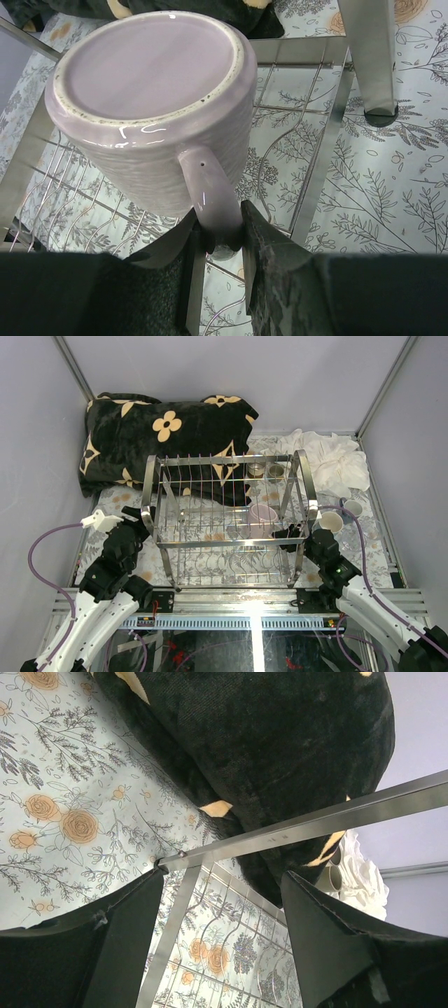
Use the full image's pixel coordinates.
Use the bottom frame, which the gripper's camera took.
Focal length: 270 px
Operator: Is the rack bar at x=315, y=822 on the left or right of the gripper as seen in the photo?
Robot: right
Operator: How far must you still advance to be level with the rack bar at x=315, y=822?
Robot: roughly 2.2 inches
